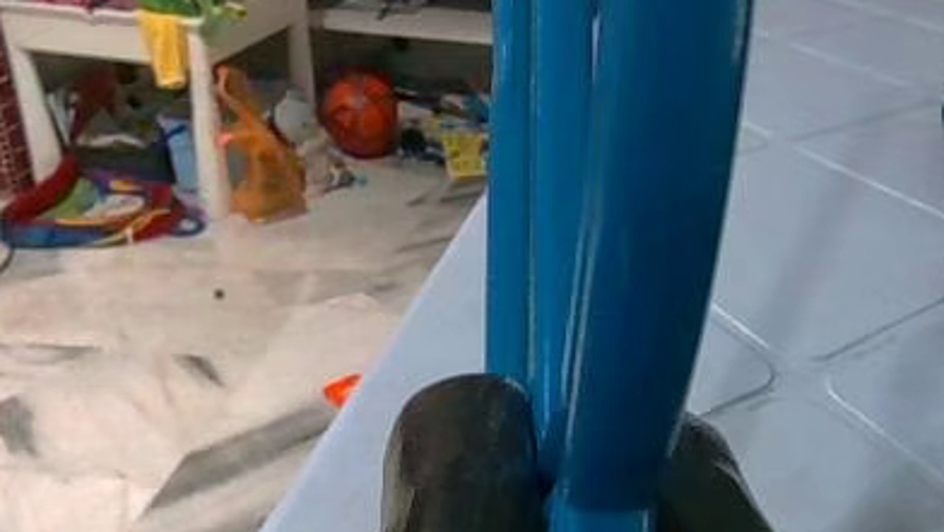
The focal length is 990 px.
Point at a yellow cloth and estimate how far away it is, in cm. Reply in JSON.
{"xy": [160, 30], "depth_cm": 176.8}
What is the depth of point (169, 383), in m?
1.509
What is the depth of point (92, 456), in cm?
136.2
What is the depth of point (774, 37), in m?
0.557
